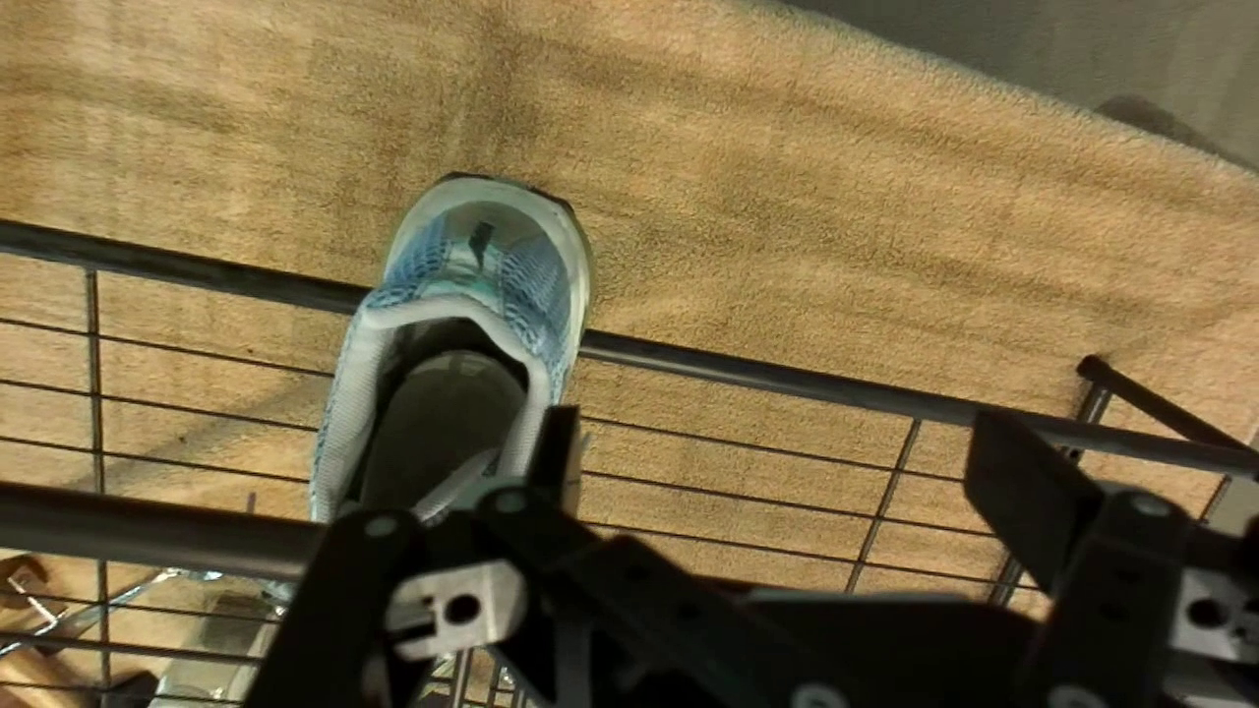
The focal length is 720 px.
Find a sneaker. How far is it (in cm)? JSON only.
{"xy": [456, 360], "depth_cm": 27.0}
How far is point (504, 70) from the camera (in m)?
0.422
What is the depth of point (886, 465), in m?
0.544
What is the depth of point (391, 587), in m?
0.096
